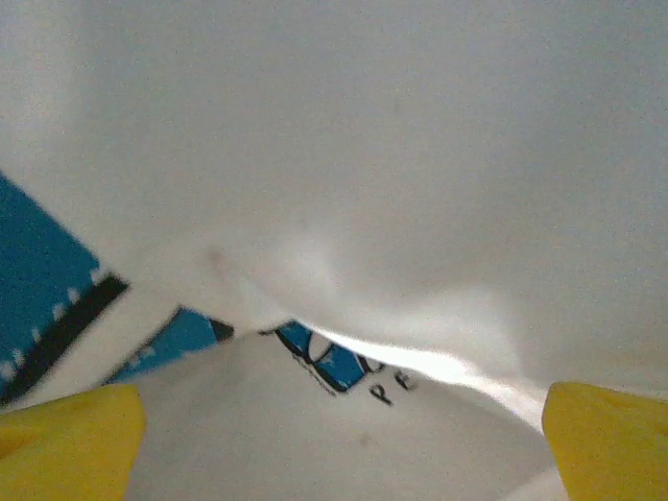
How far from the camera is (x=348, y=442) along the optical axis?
0.481 feet

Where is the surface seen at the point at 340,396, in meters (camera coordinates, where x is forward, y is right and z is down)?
(0.159, 0.002, 0.055)

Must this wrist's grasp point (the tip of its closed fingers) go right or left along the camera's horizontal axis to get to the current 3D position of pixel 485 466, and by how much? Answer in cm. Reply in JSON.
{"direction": "right", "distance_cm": 4.8}

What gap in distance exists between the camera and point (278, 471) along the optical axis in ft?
0.475

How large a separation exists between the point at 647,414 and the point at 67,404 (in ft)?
0.361

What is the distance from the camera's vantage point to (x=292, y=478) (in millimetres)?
142

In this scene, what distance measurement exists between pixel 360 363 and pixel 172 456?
0.265ft

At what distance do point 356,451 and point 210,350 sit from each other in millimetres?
81

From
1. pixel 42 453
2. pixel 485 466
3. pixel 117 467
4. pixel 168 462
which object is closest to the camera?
pixel 42 453

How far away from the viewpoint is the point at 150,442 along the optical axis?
16.1cm

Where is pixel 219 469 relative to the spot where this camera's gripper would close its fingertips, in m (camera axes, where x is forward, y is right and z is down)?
(0.056, -0.044, 0.044)

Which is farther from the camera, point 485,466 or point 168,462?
point 168,462

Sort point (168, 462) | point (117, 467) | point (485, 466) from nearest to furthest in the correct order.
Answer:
point (117, 467)
point (485, 466)
point (168, 462)

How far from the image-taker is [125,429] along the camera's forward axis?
0.088m

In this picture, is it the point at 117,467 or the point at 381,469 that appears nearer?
the point at 117,467

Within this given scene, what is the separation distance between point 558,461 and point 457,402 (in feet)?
0.197

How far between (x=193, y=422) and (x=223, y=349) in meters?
0.033

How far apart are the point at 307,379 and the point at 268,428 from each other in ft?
0.077

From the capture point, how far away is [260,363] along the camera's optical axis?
0.175 metres

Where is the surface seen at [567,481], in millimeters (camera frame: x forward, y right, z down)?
(86, 49, 48)

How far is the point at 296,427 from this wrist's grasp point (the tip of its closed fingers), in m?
0.070

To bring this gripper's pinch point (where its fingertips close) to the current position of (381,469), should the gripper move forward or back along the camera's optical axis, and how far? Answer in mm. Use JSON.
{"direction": "forward", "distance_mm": 45}

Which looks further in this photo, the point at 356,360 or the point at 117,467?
the point at 356,360

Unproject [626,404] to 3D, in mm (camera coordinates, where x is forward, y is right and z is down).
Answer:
(77, 55, 29)

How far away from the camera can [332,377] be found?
16.5 cm

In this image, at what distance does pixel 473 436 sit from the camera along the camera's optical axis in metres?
0.139

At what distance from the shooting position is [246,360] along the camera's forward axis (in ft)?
0.584
